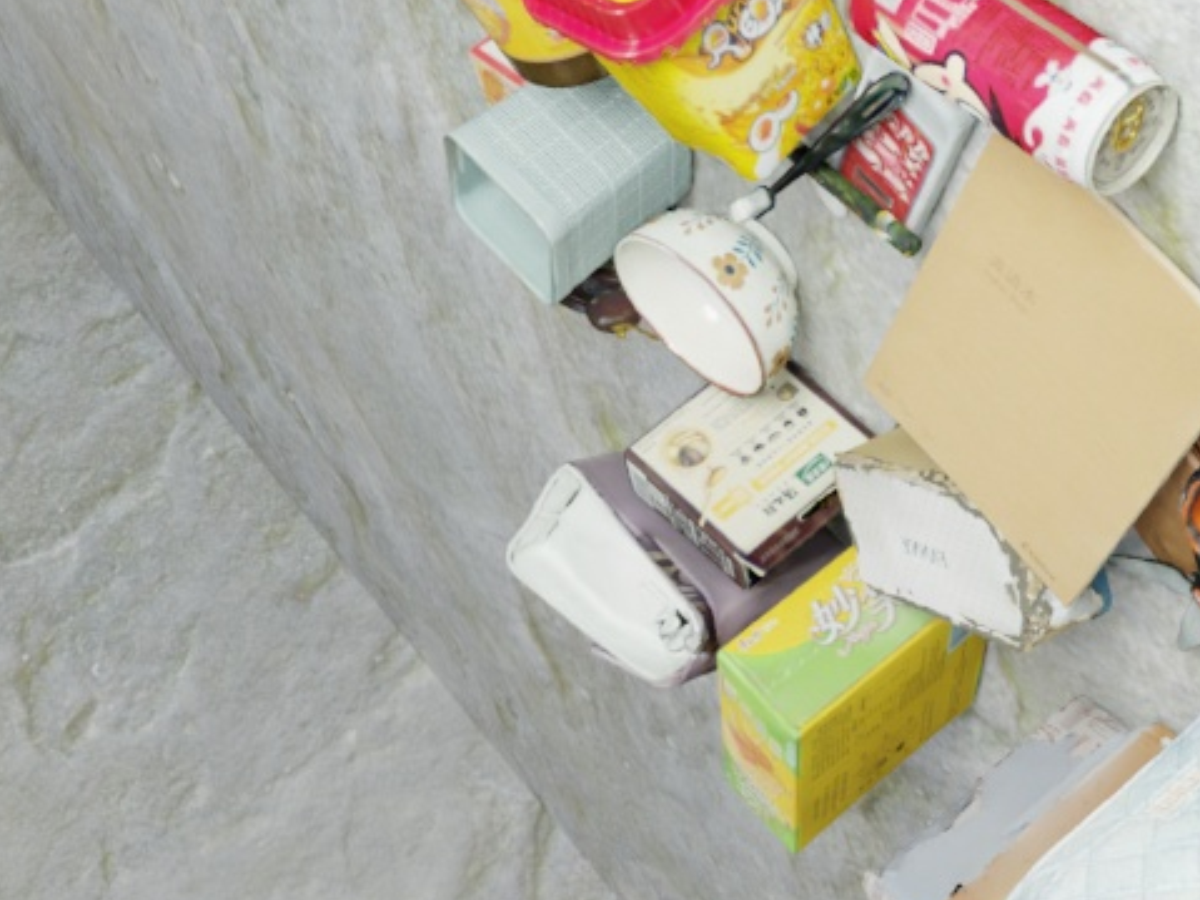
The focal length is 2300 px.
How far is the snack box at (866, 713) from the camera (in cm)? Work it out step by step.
Edges: (766, 825), (985, 639)
Real size across the view ≈ 16.9 cm
Size in pixels = sqrt((985 - 766)^2 + (825 - 639)^2) = 287 px
Depth = focal length * real size / size in pixels = 2300 * 16.9 / 287 = 135.4 cm
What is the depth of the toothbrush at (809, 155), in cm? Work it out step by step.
Edges: (730, 217), (908, 75)
Real size across the view ≈ 10.5 cm
Size in pixels = sqrt((908 - 730)^2 + (217 - 75)^2) = 228 px
Depth = focal length * real size / size in pixels = 2300 * 10.5 / 228 = 105.9 cm
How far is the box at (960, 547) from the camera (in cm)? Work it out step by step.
Edges: (840, 456), (1072, 627)
Real size across the view ≈ 15.0 cm
Size in pixels = sqrt((1072 - 840)^2 + (627 - 456)^2) = 288 px
Depth = focal length * real size / size in pixels = 2300 * 15.0 / 288 = 119.8 cm
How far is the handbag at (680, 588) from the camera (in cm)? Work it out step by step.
Edges: (539, 491), (809, 578)
Real size across the view ≈ 17.5 cm
Size in pixels = sqrt((809 - 539)^2 + (578 - 491)^2) = 284 px
Depth = focal length * real size / size in pixels = 2300 * 17.5 / 284 = 141.7 cm
